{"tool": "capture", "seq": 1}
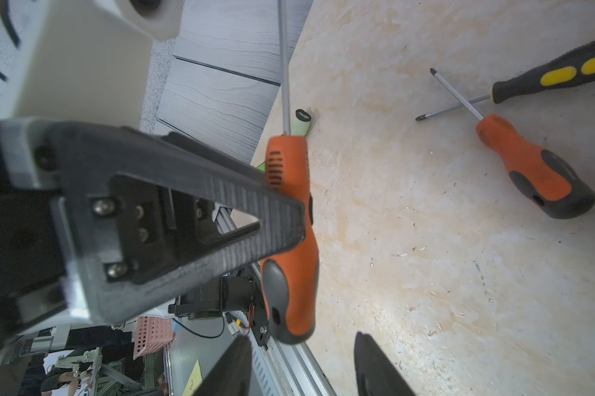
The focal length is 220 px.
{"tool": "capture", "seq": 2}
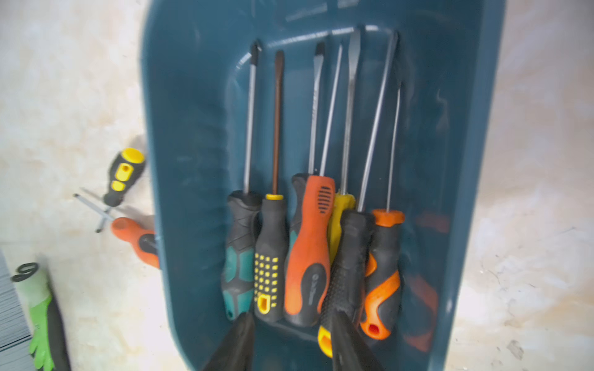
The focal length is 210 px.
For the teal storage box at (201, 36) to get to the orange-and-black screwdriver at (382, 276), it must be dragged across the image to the right.
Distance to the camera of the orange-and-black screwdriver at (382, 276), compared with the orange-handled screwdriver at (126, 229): closer.
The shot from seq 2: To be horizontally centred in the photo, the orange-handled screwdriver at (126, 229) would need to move right.
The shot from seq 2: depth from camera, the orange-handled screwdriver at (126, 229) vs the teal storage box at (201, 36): farther
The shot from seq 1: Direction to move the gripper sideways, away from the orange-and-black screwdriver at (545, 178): left.
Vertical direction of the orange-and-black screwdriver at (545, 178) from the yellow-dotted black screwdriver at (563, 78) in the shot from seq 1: down
